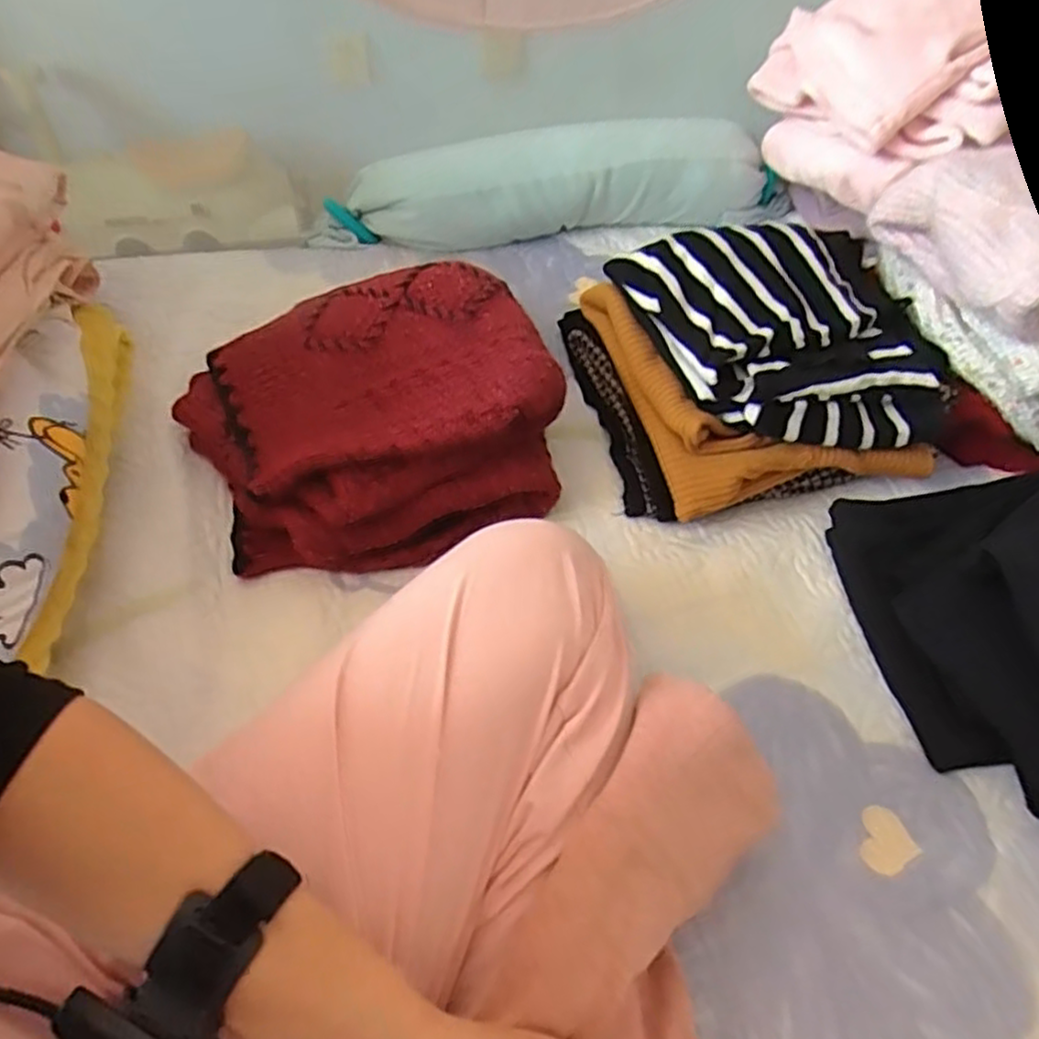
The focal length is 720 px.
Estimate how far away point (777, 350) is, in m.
0.613
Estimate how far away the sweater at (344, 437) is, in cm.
60.7
